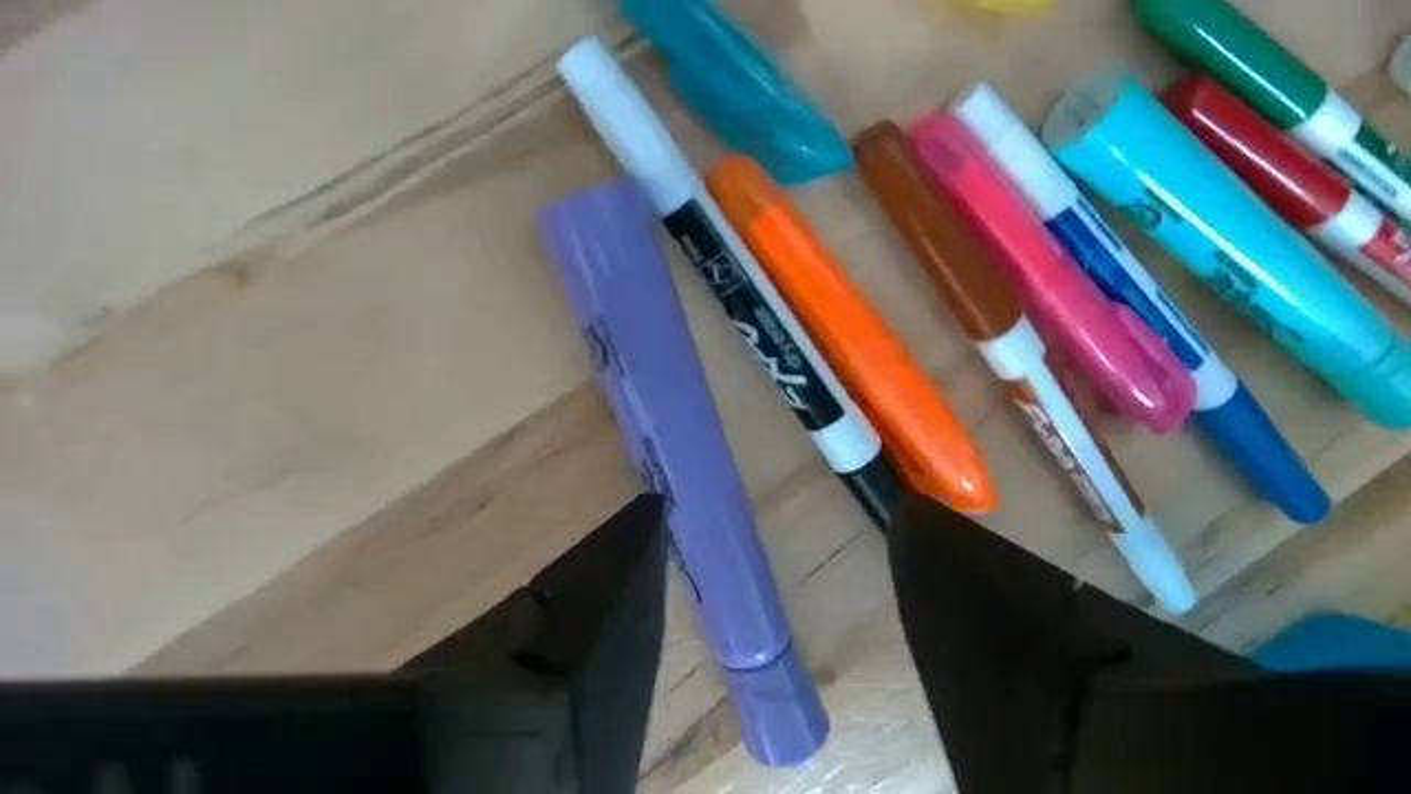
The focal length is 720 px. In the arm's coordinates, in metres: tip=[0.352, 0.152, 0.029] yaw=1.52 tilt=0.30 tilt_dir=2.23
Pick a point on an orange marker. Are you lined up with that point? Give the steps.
Orange marker: pixel (929, 440)
Where the gripper would land: (744, 485)
Offset right in the image ≈ 0.038 m
Offset up in the image ≈ 0.007 m
Image right, in the arm's axes = (cos(yaw), sin(yaw)) = (cos(1.52), sin(1.52)) = (0.051, 0.999)
Image up, in the arm's axes = (-sin(yaw), cos(yaw)) = (-0.999, 0.051)
Move = offset right · image right + offset up · image up = 0.038 · (0.051, 0.999) + 0.007 · (-0.999, 0.051) = (-0.005, 0.038) m
New position = tip + move = (0.352, 0.152) + (-0.005, 0.038) = (0.347, 0.190) m
Distance to move = √((-0.005)² + 0.038²) = 0.038 m
Lined up (within 0.02 m)? 0.038 ≥ 0.02, so no
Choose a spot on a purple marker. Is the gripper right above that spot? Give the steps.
Purple marker: pixel (600, 223)
Where the gripper would land: (744, 485)
Offset right in the image ≈ -0.024 m
Offset up in the image ≈ 0.046 m
Image right, in the arm's axes = (cos(yaw), sin(yaw)) = (cos(1.52), sin(1.52)) = (0.051, 0.999)
Image up, in the arm's axes = (-sin(yaw), cos(yaw)) = (-0.999, 0.051)
Move = offset right · image right + offset up · image up = -0.024 · (0.051, 0.999) + 0.046 · (-0.999, 0.051) = (-0.047, -0.022) m
New position = tip + move = (0.352, 0.152) + (-0.047, -0.022) = (0.305, 0.130) m
Distance to move = √((-0.047)² + (-0.022)²) = 0.052 m
Lined up (within 0.02 m)? 0.052 ≥ 0.02, so no
